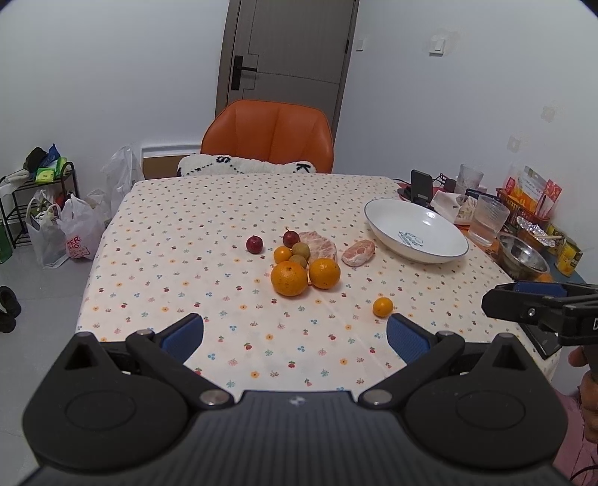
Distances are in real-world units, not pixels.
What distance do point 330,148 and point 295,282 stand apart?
2.280 feet

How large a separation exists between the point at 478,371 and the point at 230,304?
27.3 cm

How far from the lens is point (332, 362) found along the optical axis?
25.7 cm

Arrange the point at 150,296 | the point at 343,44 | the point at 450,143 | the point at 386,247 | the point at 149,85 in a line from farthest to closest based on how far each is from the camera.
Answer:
the point at 343,44 → the point at 149,85 → the point at 450,143 → the point at 386,247 → the point at 150,296

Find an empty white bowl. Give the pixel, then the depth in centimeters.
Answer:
(416,230), 51.4 centimeters

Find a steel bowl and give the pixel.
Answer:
[522, 256]

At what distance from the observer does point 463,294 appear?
373 mm

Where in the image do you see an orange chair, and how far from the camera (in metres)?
(267, 137), 0.957 metres

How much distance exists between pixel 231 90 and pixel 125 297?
164.4 cm

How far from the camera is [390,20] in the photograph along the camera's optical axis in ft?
3.787

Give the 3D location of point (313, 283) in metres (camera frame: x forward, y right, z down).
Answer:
(0.338, 0.020, 0.041)

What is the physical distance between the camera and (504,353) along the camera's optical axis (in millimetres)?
72

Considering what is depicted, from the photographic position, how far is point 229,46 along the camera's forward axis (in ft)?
4.387

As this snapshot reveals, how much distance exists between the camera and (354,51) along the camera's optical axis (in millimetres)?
1539

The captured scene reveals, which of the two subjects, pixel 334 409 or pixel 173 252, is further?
pixel 173 252

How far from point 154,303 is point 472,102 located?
1274 mm

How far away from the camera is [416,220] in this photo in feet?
1.738

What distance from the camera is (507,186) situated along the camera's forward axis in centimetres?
77.8

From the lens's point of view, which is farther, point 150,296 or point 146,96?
point 146,96

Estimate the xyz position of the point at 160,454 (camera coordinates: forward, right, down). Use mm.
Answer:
(38, -26, 39)
